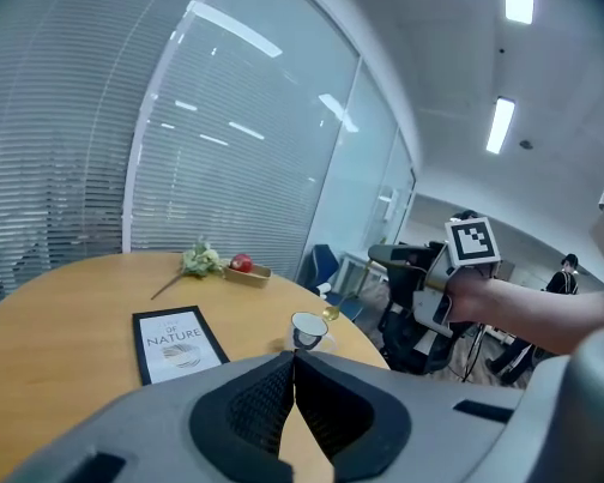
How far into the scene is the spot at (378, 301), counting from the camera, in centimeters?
274.6 centimeters, roughly.
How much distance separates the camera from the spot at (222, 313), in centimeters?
The spot at (222, 313) sits about 41.3 centimeters away.
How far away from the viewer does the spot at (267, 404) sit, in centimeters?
Estimated at 6.6 centimeters.
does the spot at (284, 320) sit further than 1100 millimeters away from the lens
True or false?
false
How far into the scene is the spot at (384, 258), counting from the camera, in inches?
11.1 inches, roughly.
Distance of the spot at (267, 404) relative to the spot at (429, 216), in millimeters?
4504 millimeters or so.
